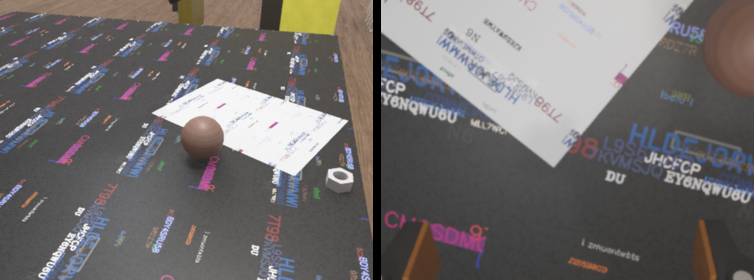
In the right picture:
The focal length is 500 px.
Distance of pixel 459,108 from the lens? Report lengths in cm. About 37.7cm.
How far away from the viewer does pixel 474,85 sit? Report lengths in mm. About 370mm.
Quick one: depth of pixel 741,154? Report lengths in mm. About 354mm.
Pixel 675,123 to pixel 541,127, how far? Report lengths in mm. About 99mm.
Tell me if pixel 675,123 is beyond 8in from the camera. Yes.
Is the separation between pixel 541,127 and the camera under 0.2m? No.
